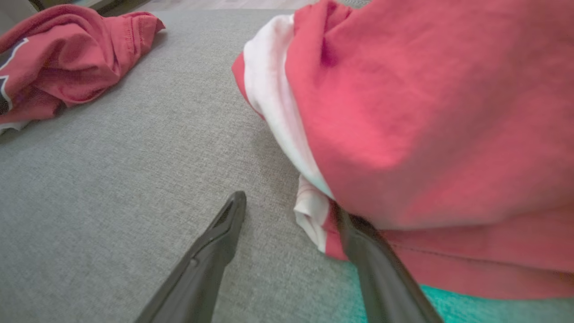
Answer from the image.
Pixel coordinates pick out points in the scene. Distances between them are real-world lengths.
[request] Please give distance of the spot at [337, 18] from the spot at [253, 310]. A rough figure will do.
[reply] Straight-line distance, the spot at [337, 18] to the spot at [253, 310]: 14 centimeters.
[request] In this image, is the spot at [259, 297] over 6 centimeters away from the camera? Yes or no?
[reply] yes
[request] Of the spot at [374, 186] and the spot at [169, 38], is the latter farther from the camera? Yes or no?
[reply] yes
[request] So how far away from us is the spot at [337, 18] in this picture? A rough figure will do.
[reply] Looking through the camera, the spot at [337, 18] is about 10 centimeters away.
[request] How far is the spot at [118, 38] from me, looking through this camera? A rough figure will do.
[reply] Measured from the camera, the spot at [118, 38] is 20 centimeters away.
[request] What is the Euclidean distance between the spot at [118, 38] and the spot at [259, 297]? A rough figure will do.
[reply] The spot at [259, 297] lies at a distance from the spot at [118, 38] of about 26 centimeters.
